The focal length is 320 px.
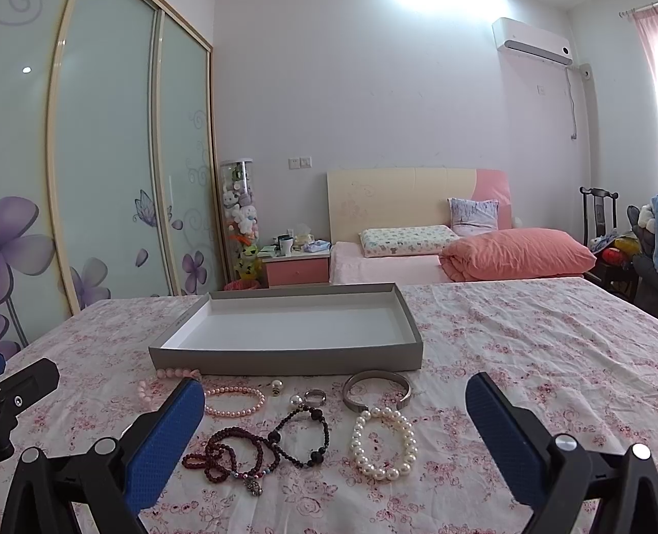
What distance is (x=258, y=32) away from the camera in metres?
2.051

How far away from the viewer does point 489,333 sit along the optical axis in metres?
0.382

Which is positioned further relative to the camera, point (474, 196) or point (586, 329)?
point (474, 196)

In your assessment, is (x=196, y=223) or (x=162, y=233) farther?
(x=196, y=223)

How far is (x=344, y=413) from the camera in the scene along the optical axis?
267 mm

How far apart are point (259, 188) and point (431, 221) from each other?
1357 mm

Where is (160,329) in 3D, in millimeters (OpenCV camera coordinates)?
(-284, 101, 469)

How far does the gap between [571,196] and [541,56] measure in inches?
54.82

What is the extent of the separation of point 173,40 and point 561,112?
3262 mm

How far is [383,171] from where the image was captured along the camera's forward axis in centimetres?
228.1

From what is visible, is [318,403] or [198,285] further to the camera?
[198,285]

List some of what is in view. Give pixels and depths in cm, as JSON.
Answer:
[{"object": "bench", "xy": [540, 364], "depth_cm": 29.0}, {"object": "empty grey tray", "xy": [286, 358], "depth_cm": 32.1}]

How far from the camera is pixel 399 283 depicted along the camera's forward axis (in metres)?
1.488

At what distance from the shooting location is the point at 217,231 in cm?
239.3

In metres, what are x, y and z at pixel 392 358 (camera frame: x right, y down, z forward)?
(0.067, 0.096, 0.316)

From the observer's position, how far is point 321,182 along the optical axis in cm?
237.0

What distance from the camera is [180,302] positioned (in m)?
0.592

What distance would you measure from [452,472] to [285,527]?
126 millimetres
